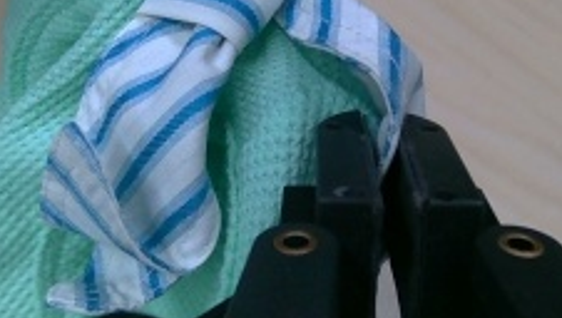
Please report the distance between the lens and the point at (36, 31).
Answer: 12.5 centimeters.
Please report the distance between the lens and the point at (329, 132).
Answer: 8.9 centimeters.
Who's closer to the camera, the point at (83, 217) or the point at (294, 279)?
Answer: The point at (294, 279).
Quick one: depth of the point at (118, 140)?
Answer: 8.8 centimeters.
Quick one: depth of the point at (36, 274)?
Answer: 10.7 centimeters.
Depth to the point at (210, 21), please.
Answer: 8.8 centimeters.
